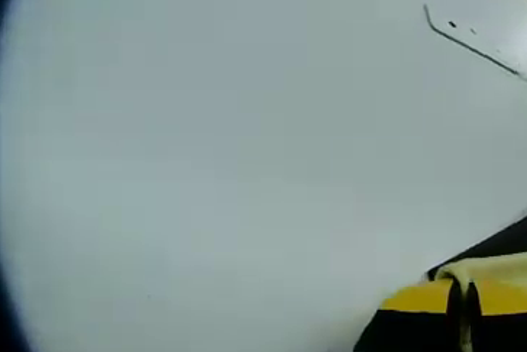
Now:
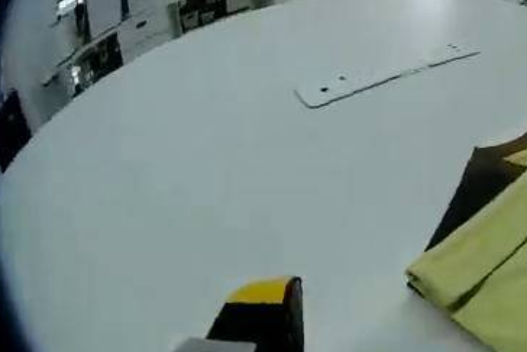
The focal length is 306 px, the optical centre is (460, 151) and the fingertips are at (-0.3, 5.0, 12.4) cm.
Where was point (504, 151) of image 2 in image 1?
out of view
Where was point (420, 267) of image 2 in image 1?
[464, 270]
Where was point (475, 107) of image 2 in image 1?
out of view
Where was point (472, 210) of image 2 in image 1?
out of view
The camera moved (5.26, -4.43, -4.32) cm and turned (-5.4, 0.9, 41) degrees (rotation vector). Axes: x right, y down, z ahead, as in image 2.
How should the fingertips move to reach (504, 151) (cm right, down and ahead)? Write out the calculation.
In image 1: out of view, so can't triangulate
Depth by eye ≈ 28.3 cm
Right of the camera = (x - centre x) · depth / focal length = (504 - 460) · 28.3 / 306 = 4.1 cm
Down from the camera = (y - centre y) · depth / focal length = (151 - 151) · 28.3 / 306 = 0.0 cm
From the fingertips = (right, down, depth) - fingertips = (4.1, 0.0, 28.3) - (-0.3, 5.0, 12.4) = (4.4, -5.0, 15.9) cm
Would the fingertips close on that exact spot? no
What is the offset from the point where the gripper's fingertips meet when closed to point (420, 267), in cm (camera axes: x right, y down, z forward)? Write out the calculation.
In image 1: (464, 270)
Lens distortion: small
Corrected for the turn = (464, 270) rotated by (5.4, -0.9, -41) degrees = (525, 211)
Parallax in x = 525 - 420 = 105 px
Pixels from centre = 525 - 460 = 65 px
Depth = (focal length · move right - pixels from centre · move ahead) / parallax = (306 · 5.26 - 65 · (-4.32)) / 105 = (1609.56 - (-280.8)) / 105 = 1890.36 / 105 = 18.0 cm
Right of the camera ≈ -2.5 cm
Down from the camera ≈ 7.2 cm
From the fingertips = (right, down, depth) - fingertips = (-2.5, 7.2, 18.0) - (-0.3, 5.0, 12.4) = (-2.2, 2.2, 5.6) cm
Would the fingertips close on that exact spot? no
